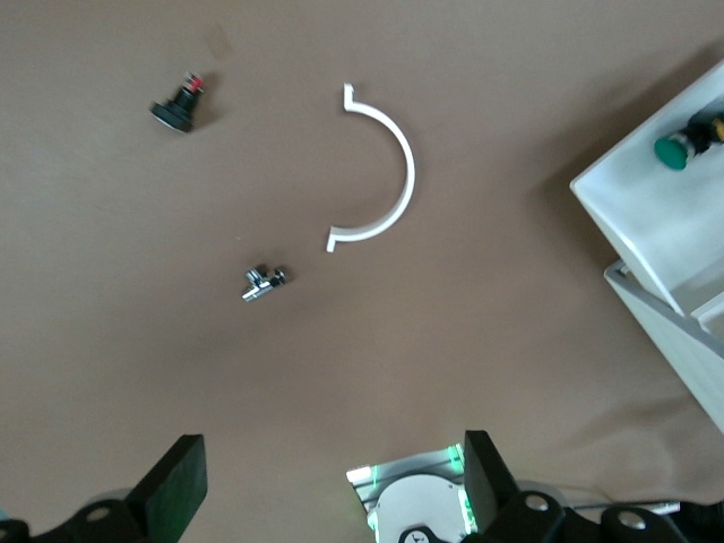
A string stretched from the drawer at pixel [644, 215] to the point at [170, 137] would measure 54 centimetres.
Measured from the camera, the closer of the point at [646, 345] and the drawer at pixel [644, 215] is the drawer at pixel [644, 215].
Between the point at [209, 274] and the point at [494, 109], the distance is 41 centimetres.
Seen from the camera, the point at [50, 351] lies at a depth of 63 centimetres.
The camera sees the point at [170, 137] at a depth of 51 centimetres.
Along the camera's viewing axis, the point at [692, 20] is 47 centimetres out.
